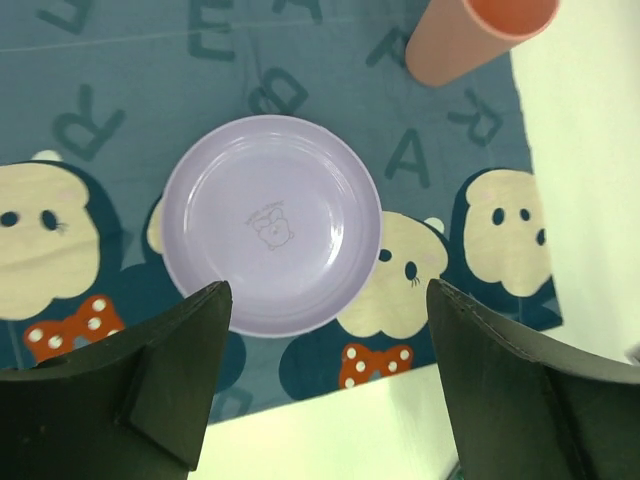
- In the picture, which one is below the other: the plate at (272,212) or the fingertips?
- the fingertips
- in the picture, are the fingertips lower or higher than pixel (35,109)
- lower
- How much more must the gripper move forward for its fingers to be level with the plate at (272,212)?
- 17.8 centimeters
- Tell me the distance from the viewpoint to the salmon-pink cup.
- 30.9 centimeters
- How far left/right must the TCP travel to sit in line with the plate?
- 5.3 centimeters left
